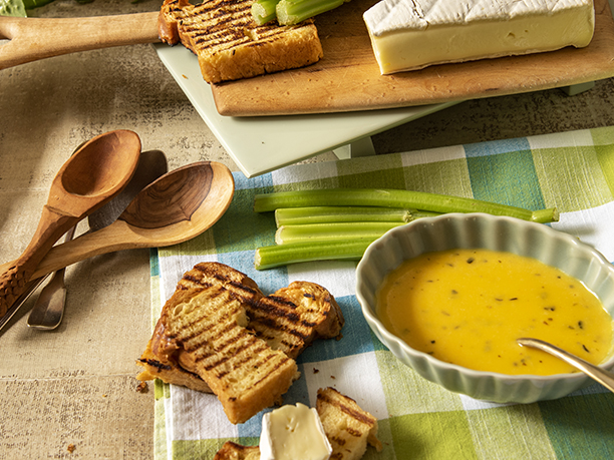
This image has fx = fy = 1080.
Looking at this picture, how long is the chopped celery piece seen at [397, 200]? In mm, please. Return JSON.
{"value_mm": 181}
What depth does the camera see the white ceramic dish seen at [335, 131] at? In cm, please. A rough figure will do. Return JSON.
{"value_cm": 69}
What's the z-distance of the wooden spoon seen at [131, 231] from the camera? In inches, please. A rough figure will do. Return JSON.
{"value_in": 26}
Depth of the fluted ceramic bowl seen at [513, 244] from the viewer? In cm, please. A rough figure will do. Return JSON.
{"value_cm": 59}
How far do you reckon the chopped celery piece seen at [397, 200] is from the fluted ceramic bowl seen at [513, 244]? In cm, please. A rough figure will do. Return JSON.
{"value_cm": 9}
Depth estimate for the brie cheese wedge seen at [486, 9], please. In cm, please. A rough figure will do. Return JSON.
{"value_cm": 69}
